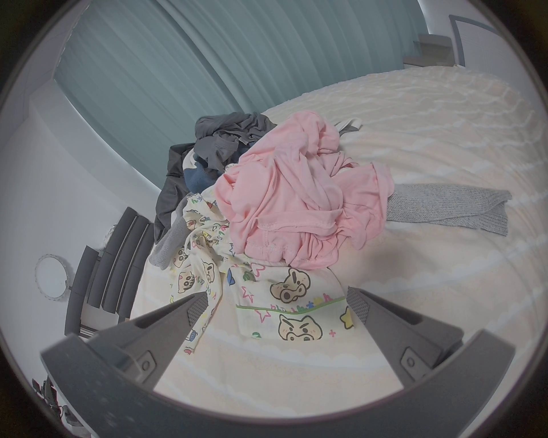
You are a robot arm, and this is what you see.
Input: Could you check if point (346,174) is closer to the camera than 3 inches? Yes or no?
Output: No
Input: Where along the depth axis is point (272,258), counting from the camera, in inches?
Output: 7.0
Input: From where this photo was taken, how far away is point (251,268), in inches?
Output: 7.9
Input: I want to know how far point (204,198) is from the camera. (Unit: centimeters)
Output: 25.0
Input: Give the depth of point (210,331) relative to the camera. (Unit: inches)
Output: 7.5
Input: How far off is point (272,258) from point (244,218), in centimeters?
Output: 6.0
